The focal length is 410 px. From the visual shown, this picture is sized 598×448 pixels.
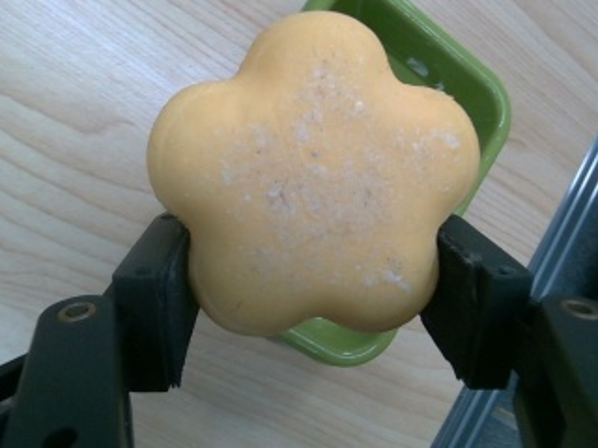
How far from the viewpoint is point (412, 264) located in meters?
0.077

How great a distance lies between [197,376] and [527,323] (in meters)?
0.137

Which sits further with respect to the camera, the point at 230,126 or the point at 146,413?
the point at 146,413

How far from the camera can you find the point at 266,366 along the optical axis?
7.00 inches

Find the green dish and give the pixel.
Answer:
(455, 88)

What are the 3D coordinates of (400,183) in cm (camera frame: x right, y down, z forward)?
(1.8, -0.7, 7.3)

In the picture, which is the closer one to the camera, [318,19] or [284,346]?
[318,19]

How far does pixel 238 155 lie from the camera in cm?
6.7

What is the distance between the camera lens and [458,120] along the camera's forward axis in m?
0.074

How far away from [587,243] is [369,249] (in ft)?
3.977

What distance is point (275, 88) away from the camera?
0.067m

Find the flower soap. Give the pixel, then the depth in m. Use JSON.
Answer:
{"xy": [316, 172], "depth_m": 0.069}

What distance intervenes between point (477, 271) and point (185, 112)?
58 millimetres

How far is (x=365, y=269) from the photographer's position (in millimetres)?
74

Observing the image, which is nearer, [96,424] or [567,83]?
[96,424]

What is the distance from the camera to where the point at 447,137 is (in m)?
0.072

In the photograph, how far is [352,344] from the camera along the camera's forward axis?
15.2cm

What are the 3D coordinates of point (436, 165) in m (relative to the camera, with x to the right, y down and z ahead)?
(0.024, -0.010, 0.073)

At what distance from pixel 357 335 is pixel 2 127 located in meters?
0.157
